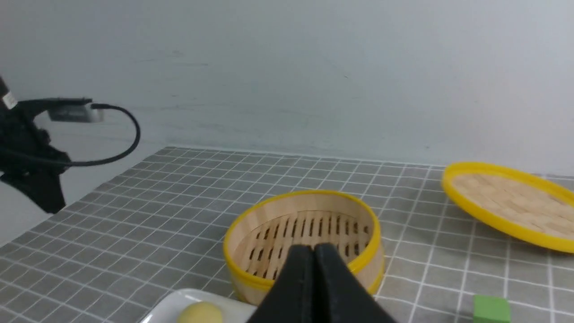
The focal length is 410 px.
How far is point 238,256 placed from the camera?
0.591 metres

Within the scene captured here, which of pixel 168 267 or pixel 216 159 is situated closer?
pixel 168 267

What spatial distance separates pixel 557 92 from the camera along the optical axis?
27.38 inches

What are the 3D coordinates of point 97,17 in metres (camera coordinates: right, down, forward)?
(-0.507, -0.388, 1.049)

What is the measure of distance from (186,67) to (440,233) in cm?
71.3

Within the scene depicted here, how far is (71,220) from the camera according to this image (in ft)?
2.961

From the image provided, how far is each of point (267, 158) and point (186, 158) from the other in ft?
0.803

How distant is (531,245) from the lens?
22.91 inches

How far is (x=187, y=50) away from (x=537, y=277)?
84.4 centimetres

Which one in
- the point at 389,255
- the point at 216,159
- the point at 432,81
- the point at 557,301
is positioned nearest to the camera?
the point at 557,301

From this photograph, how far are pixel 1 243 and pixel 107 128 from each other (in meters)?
0.464

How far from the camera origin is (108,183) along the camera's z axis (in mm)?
1060

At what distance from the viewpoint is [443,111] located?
0.794 m

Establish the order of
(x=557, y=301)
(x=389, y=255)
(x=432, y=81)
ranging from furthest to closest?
(x=432, y=81), (x=389, y=255), (x=557, y=301)

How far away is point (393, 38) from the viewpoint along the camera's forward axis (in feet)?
2.506

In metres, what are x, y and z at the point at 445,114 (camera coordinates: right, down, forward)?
(0.291, -0.106, 0.795)

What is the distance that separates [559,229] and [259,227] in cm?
44.0

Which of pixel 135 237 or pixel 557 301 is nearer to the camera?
pixel 557 301

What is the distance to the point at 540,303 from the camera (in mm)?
491

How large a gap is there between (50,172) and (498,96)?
720 mm

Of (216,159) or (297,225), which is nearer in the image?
(297,225)

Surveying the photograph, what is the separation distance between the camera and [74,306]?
63.8cm

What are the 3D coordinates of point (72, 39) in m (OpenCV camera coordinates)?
(-0.613, -0.355, 1.123)
